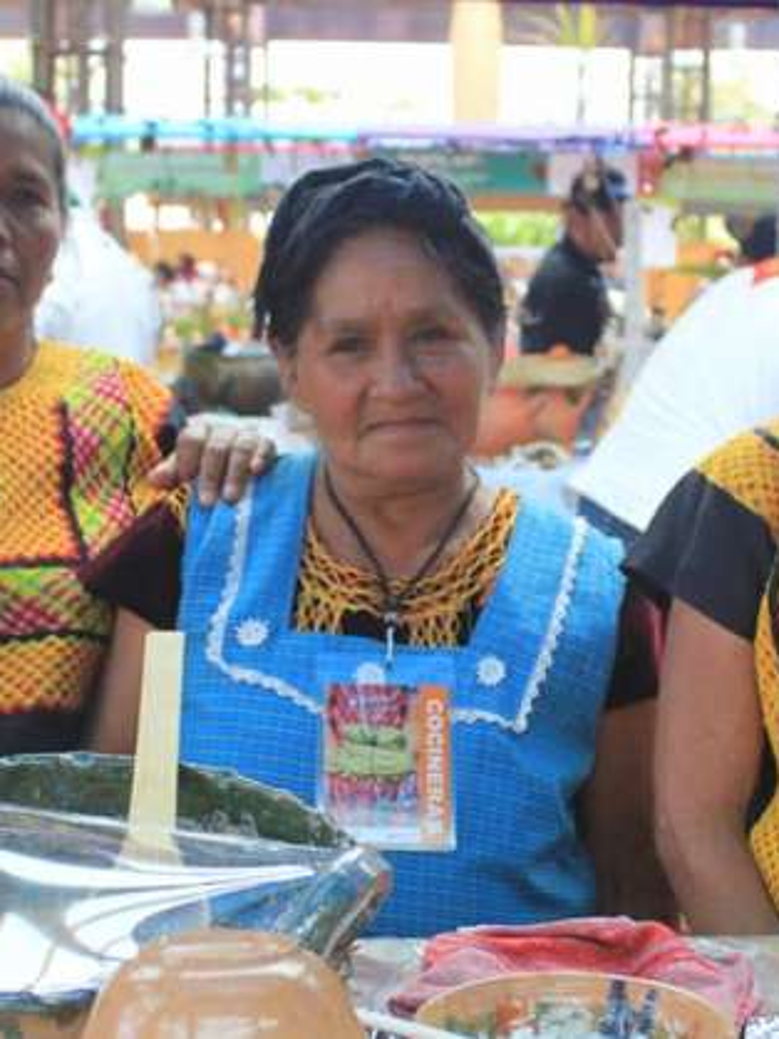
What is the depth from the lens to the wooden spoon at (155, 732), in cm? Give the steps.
Opposite edges: (160, 630), (151, 860)
Real size parallel to the image plane ≈ 14.3 cm
Size in pixels = √((160 − 151)² + (860 − 630)²) = 230 px
Focal length ≈ 1720 px
Distance = focal length × real size / size in pixels = 1720 × 14.3 / 230 = 106.9 cm
